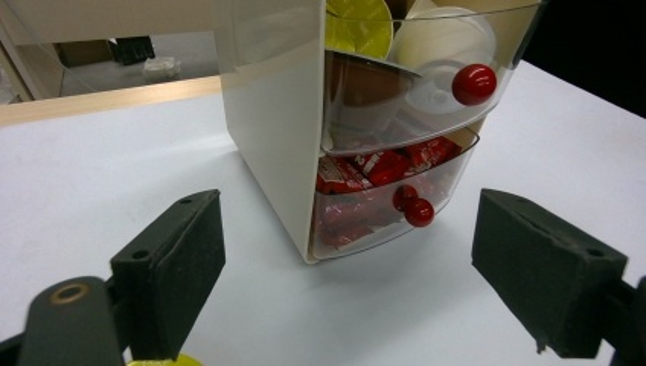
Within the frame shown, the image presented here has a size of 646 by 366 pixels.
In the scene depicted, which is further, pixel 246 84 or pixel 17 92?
pixel 17 92

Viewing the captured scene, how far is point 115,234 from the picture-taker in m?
0.235

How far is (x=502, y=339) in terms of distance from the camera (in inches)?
7.87

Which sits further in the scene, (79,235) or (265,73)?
(79,235)

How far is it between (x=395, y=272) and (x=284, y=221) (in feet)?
0.278

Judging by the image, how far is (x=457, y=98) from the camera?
0.139 metres

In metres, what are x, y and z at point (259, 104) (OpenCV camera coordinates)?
(-0.036, -0.046, 0.194)

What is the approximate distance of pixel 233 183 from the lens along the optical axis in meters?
0.281

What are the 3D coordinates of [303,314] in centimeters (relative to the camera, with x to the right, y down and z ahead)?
(-1.1, 8.1, 20.1)

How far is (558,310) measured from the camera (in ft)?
0.225

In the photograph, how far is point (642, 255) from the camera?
258 mm

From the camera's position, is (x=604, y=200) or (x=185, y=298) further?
(x=604, y=200)

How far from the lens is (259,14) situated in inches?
6.08

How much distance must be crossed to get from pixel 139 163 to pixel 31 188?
3.12 inches

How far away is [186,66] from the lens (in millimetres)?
1903

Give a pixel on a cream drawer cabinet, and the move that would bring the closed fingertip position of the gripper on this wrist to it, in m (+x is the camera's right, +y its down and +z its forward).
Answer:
[265, 115], offset (-0.043, -0.046, 0.078)

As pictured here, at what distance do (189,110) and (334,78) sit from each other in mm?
280

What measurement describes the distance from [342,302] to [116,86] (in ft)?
6.323
